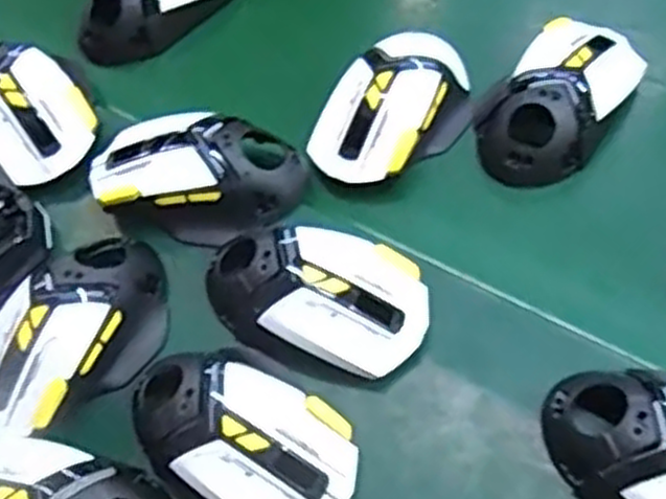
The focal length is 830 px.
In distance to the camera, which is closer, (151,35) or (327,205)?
(327,205)

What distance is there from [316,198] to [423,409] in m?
0.14

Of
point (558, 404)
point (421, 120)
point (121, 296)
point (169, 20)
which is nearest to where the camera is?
point (558, 404)

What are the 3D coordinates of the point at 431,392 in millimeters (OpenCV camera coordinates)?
(48, 71, 406)

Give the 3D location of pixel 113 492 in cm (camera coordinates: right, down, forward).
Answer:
(-9.9, 10.9, 37.2)

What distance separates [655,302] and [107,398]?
29.7cm

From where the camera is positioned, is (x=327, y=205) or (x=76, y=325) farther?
(x=327, y=205)

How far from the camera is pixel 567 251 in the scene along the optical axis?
470 millimetres

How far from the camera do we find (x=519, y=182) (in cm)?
47.6

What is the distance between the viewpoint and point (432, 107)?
471mm

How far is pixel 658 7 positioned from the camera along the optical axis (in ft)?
2.00

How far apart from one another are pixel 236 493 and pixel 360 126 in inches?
8.49

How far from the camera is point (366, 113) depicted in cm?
47.5

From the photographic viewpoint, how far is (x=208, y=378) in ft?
1.26

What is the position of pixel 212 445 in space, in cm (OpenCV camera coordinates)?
(-5.4, 8.8, 37.1)

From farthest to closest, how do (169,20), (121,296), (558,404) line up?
(169,20) > (121,296) > (558,404)

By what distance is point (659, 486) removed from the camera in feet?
1.13

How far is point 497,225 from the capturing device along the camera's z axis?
47.6 centimetres

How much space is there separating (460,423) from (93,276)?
197 millimetres

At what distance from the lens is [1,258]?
443 millimetres

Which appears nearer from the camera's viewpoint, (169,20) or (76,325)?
(76,325)

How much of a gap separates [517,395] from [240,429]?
13.6cm

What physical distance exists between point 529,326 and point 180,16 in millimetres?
303
